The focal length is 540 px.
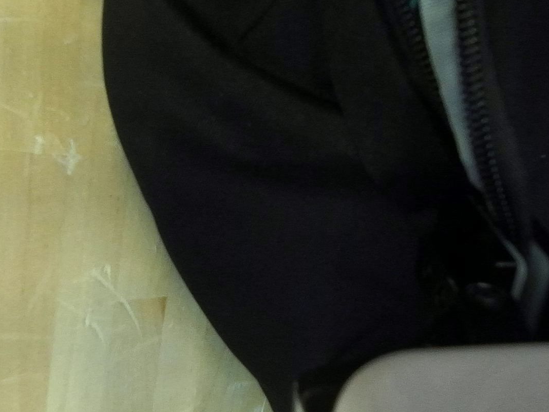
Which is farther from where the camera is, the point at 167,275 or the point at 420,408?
the point at 167,275

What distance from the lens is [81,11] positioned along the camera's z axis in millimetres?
221

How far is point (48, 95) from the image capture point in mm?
218

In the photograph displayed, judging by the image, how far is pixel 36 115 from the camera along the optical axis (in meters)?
0.217

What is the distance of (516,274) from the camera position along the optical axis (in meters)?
0.132

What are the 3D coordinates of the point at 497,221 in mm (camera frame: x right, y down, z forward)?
(54, 4, 132)

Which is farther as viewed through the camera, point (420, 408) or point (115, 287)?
point (115, 287)

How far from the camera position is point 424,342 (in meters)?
0.112

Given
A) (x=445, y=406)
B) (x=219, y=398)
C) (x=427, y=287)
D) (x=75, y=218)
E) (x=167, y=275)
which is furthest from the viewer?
(x=219, y=398)

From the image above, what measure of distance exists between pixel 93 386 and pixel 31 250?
0.078 metres

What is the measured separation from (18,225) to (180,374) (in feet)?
0.409

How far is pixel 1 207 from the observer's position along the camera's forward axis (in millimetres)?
215

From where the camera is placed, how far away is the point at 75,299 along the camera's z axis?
0.799ft

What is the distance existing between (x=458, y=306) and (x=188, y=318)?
196 mm

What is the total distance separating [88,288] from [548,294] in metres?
0.193

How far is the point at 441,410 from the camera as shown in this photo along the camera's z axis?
3.06 inches

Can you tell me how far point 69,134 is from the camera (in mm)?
227

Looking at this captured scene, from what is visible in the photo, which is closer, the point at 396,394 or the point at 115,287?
the point at 396,394

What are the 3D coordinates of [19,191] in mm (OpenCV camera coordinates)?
(-104, -6, 218)

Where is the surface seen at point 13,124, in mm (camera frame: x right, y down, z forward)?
(-103, -32, 212)

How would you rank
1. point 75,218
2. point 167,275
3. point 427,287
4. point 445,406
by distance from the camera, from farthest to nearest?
point 167,275 → point 75,218 → point 427,287 → point 445,406

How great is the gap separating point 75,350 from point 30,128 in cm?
10.4

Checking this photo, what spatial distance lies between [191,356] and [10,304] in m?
0.106
